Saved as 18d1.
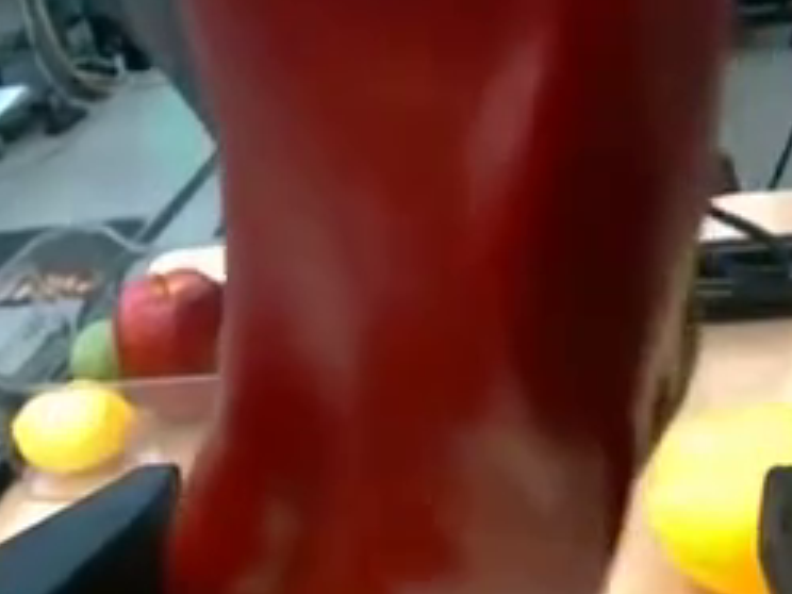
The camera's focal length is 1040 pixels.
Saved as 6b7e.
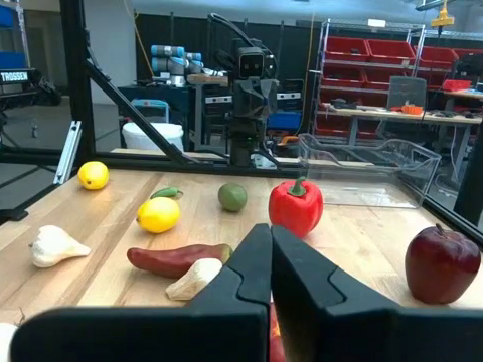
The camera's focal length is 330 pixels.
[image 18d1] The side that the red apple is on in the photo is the left.
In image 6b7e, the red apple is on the right.
